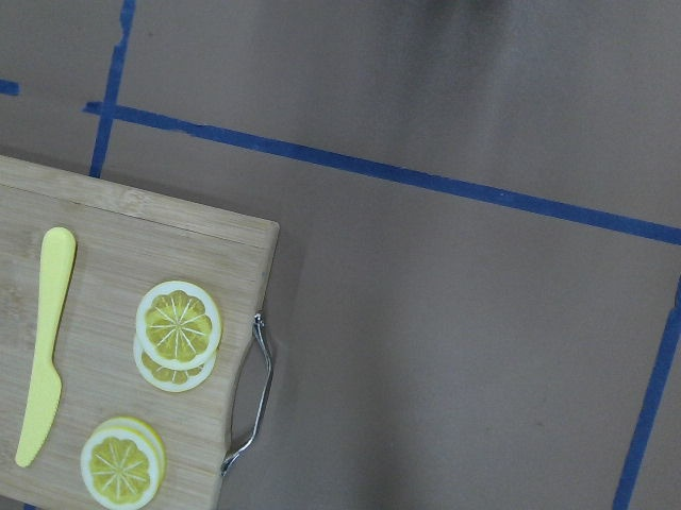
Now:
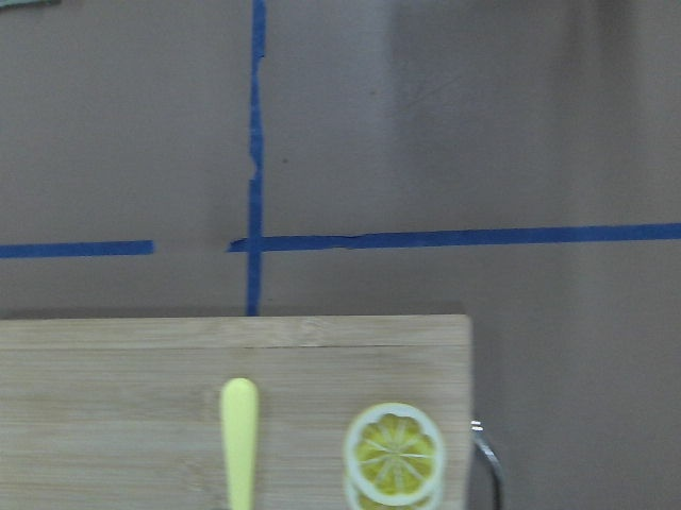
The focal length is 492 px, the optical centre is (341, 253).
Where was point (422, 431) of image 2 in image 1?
[205, 313]
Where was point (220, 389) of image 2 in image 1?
[45, 233]
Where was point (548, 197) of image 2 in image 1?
[384, 131]
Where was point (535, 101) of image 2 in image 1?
[400, 30]
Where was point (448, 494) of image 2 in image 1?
[218, 371]
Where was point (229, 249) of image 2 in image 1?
[85, 108]
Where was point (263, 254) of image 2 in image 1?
[114, 121]
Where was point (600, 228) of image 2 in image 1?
[423, 173]
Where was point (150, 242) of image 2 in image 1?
[16, 85]
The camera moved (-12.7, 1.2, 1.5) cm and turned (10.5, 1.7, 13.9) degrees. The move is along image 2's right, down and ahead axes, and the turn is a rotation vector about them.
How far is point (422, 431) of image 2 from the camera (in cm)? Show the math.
In image 1: (205, 313)
Lens distortion: small
Corrected for the turn = (205, 313) rotated by (-10.5, -1.7, -13.9) degrees = (213, 443)
Parallax in x = 213 - 422 = -209 px
Pixels from centre = 213 - 341 = -128 px
Depth = (focal length * move right - pixels from centre * move ahead) / parallax = (492 * (-12.7) - (-128) * 1.5) / (-209) = (-6248.4 - (-192)) / (-209) = -6056.4 / (-209) = 29.0 cm
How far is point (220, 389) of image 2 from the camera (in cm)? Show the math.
In image 1: (45, 233)
Lens distortion: small
Corrected for the turn = (45, 233) rotated by (-10.5, -1.7, -13.9) degrees = (33, 400)
Parallax in x = 33 - 220 = -187 px
Pixels from centre = 33 - 341 = -308 px
Depth = (focal length * move right - pixels from centre * move ahead) / parallax = (492 * (-12.7) - (-308) * 1.5) / (-187) = (-6248.4 - (-462)) / (-187) = -5786.4 / (-187) = 30.9 cm
